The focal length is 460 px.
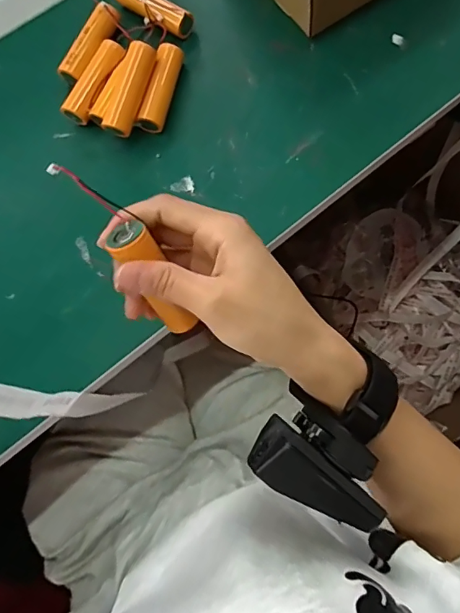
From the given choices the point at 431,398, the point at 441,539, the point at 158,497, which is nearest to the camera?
the point at 441,539

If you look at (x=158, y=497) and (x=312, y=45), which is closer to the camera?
(x=312, y=45)

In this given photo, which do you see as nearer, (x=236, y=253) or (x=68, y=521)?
(x=236, y=253)

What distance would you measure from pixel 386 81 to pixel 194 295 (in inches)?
10.39

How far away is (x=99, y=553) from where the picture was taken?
17.69 inches

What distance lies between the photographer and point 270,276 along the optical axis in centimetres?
22.9

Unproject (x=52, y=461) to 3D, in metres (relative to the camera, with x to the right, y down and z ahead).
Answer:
(-0.169, 0.146, 0.499)

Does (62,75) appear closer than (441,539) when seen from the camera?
No

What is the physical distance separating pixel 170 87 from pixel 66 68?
0.279 feet

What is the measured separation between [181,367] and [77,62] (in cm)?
32.9

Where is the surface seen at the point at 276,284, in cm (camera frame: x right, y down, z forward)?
(2.5, -1.2, 22.9)

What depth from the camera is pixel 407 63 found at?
34.6 centimetres

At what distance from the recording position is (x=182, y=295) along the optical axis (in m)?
0.228

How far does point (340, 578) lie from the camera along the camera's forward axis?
0.770 feet

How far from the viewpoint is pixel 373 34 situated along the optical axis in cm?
35.3

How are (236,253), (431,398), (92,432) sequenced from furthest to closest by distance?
(431,398), (92,432), (236,253)

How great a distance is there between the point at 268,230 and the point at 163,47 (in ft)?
0.576

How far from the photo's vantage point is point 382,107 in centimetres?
34.4

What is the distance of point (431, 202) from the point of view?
2.692ft

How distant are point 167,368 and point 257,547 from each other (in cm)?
26.9

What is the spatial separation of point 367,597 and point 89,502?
0.327 metres

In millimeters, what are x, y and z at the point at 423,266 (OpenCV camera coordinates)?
(358, -77, 801)

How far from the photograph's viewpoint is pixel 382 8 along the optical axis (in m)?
0.356
